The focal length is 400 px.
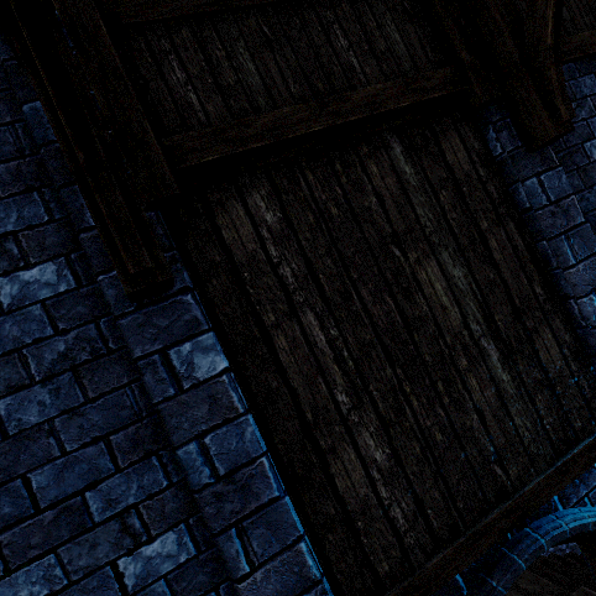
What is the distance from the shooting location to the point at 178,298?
2105mm

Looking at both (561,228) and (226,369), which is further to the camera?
(561,228)

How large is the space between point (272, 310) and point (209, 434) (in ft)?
2.62

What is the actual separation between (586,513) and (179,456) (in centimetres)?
282

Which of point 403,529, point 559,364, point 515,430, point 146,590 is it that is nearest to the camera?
point 146,590

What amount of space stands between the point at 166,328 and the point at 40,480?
92cm

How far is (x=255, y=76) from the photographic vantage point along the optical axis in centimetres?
257

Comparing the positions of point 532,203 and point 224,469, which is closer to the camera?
point 224,469

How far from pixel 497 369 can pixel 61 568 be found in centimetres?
283

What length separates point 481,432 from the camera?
2665 mm

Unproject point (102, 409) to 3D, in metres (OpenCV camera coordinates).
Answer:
(-0.99, 0.57, 1.94)

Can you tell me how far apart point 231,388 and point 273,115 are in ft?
5.51

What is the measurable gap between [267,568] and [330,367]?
44.4 inches

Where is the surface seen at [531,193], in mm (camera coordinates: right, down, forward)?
(1744, -772, 3072)

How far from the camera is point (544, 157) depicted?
10.4 feet

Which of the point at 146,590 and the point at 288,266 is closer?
the point at 146,590

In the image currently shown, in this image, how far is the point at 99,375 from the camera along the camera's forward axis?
6.46 ft

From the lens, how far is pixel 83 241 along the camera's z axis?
6.65 feet

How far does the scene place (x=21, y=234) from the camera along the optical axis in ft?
6.56

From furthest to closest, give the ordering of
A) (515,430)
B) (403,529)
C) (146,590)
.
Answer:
(515,430) > (403,529) > (146,590)

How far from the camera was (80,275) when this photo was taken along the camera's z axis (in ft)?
6.70

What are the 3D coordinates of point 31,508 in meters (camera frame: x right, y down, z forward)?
(-1.25, 0.99, 1.76)

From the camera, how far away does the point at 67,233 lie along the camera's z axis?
207 centimetres
